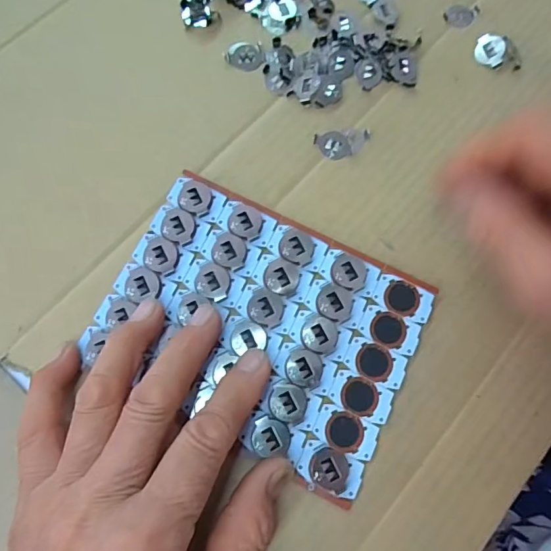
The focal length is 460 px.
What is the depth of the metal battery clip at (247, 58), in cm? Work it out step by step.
Opposite edges: (224, 57), (265, 57)
Actual size ≈ 2.5 cm
Size in pixels = 265 - 224 = 41 px
Depth = focal length * actual size / size in pixels = 460 * 2.5 / 41 = 28.0 cm
